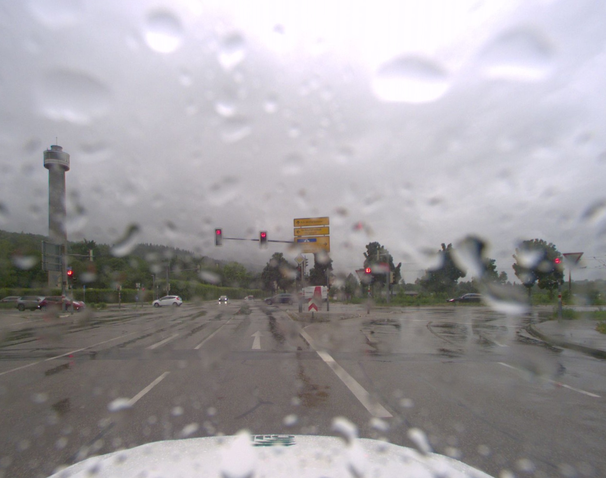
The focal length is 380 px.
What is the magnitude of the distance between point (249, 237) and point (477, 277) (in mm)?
57927

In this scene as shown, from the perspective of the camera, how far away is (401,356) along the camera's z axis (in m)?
9.02

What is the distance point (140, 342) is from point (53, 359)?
10.3ft

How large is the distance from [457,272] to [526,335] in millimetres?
45161

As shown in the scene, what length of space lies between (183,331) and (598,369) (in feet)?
40.2

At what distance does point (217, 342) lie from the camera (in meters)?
11.0

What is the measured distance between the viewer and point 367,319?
2201 centimetres

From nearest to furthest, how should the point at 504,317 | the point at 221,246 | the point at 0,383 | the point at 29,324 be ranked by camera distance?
the point at 0,383 < the point at 29,324 < the point at 504,317 < the point at 221,246

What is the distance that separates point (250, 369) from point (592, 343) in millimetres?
10444

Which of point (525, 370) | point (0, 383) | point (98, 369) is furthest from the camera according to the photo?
point (525, 370)

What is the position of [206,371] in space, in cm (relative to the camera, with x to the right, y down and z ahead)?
(-191, 254, 695)

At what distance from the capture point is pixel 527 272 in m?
58.1

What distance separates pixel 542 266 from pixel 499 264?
587 inches

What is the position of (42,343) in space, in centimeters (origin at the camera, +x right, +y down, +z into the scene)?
(-843, 326, 1089)

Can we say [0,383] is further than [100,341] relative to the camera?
No

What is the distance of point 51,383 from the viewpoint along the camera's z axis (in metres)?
5.73

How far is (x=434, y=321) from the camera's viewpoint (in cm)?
2071

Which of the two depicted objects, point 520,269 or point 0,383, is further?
point 520,269

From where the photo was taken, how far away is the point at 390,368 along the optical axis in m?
7.53

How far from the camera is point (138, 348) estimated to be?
31.4 ft

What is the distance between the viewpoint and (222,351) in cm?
928

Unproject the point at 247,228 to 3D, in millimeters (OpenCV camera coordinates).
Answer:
(-4299, -721, 28091)

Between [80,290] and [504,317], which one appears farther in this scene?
[80,290]
